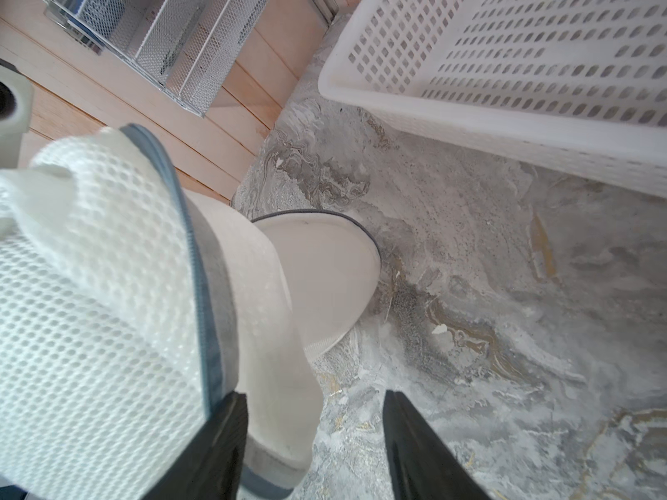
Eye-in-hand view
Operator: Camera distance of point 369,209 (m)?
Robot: Approximately 0.336 m.
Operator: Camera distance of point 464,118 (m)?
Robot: Approximately 0.172 m.
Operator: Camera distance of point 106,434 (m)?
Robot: Approximately 0.090 m.
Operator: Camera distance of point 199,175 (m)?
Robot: Approximately 0.606 m.
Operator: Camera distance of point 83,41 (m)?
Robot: Approximately 0.370 m.
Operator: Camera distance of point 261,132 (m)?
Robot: Approximately 0.650 m.
